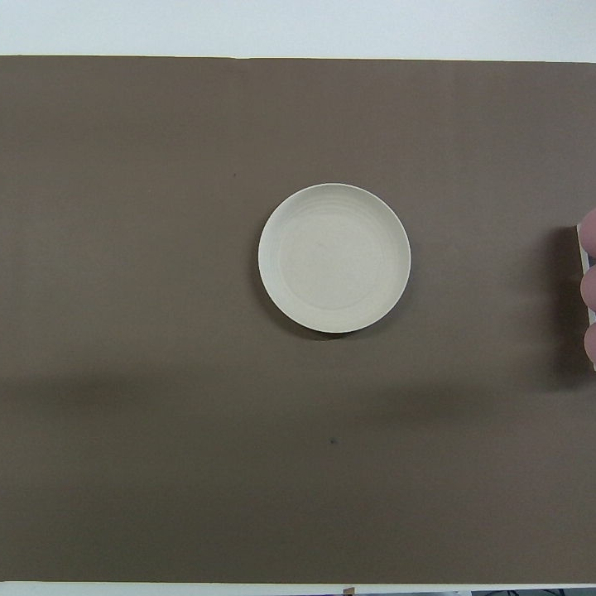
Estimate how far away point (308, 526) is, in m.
0.818
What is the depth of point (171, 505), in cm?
82.2
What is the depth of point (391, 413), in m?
0.842
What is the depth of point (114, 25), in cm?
90.9
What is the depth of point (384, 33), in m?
0.910
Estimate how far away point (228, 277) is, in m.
0.861
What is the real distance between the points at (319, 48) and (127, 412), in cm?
64.2
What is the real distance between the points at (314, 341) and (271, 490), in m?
0.226
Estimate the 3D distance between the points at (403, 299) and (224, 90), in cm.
42.7
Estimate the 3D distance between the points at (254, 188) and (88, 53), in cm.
34.1
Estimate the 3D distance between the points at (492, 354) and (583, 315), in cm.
14.9
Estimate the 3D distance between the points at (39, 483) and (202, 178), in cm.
51.5
